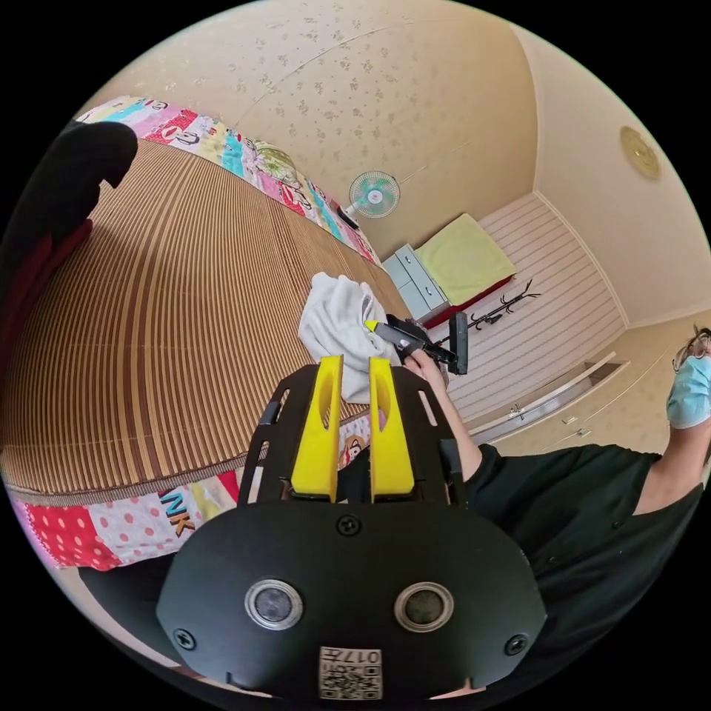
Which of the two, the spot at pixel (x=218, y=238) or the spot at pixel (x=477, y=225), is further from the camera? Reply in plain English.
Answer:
Ranking the spot at pixel (x=218, y=238) and the spot at pixel (x=477, y=225) by depth, the farther comes out as the spot at pixel (x=477, y=225).
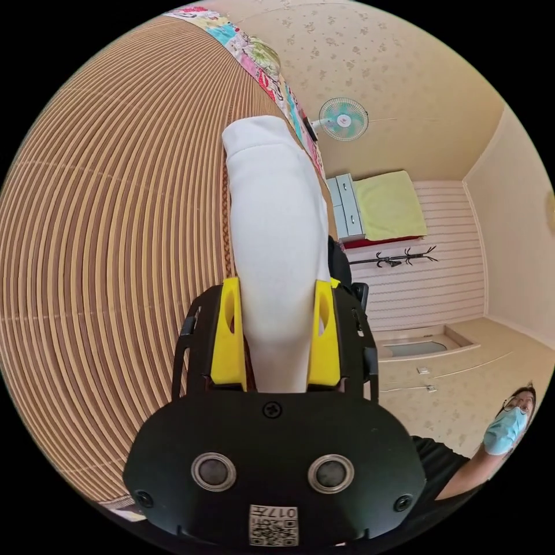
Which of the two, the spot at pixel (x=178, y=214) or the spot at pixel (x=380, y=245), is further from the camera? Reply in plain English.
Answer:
Ranking the spot at pixel (x=178, y=214) and the spot at pixel (x=380, y=245) by depth, the farther comes out as the spot at pixel (x=380, y=245).
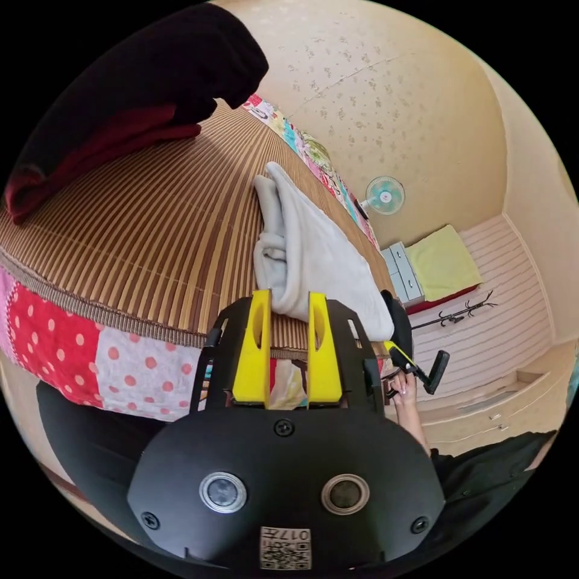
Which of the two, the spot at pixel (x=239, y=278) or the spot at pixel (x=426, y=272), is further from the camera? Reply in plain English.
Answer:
Ranking the spot at pixel (x=239, y=278) and the spot at pixel (x=426, y=272) by depth, the farther comes out as the spot at pixel (x=426, y=272).
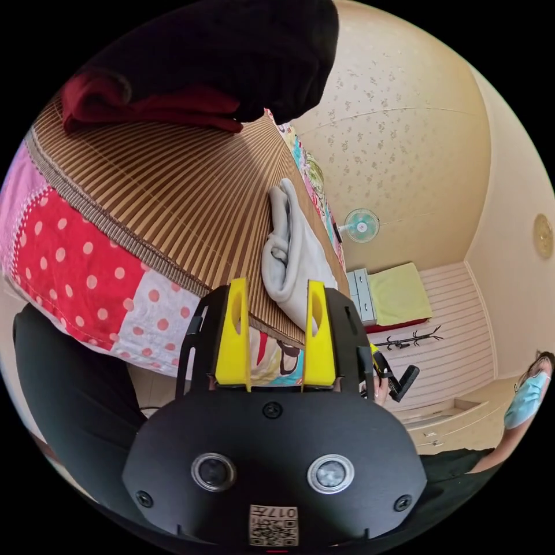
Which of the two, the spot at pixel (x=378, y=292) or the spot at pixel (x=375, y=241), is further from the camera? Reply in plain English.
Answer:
Ranking the spot at pixel (x=378, y=292) and the spot at pixel (x=375, y=241) by depth, the farther comes out as the spot at pixel (x=378, y=292).
